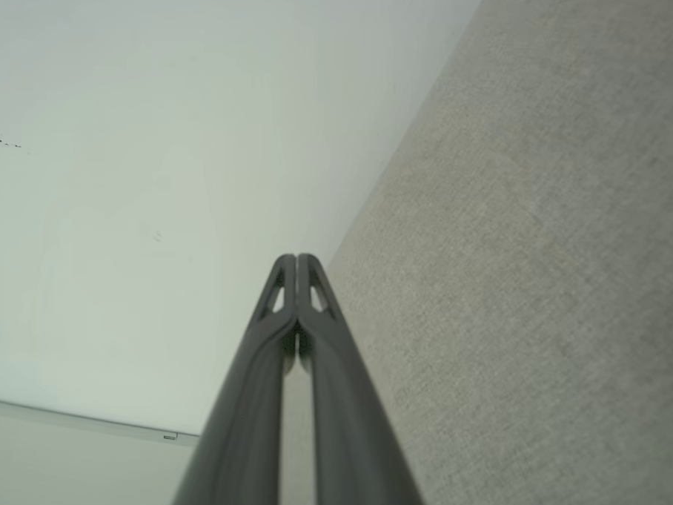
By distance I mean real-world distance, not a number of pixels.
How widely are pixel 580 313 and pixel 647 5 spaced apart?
5.56 inches

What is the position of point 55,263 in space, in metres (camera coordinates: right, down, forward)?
(-0.487, 0.020, 0.572)

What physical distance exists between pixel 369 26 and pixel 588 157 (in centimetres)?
41.4

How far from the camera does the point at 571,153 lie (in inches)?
7.17

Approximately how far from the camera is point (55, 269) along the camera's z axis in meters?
0.579

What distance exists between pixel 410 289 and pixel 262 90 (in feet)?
1.268

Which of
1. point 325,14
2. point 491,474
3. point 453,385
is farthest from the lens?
point 325,14

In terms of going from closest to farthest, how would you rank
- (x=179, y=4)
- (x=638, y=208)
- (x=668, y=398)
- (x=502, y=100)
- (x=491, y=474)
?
(x=668, y=398), (x=638, y=208), (x=491, y=474), (x=502, y=100), (x=179, y=4)

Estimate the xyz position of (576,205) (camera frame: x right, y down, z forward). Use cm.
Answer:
(10.6, -2.1, 17.3)

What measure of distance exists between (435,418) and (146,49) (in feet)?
1.678

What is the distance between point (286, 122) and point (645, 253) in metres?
0.479

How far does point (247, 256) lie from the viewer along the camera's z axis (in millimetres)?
656

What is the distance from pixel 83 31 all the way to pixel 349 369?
542mm

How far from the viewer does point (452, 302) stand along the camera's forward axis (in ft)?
0.735

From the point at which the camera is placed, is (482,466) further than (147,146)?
No

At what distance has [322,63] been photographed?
1.651ft

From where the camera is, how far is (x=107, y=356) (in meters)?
0.720

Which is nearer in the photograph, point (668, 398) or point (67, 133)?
point (668, 398)

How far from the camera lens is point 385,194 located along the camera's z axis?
36.4cm

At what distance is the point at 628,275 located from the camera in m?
0.146

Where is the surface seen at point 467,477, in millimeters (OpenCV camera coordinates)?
(62, 107, 181)

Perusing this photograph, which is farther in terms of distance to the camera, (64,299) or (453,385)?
(64,299)

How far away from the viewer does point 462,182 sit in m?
0.250
